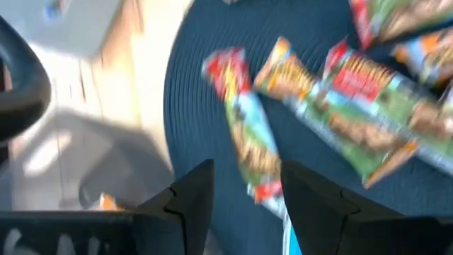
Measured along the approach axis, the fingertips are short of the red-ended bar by 7.2cm.
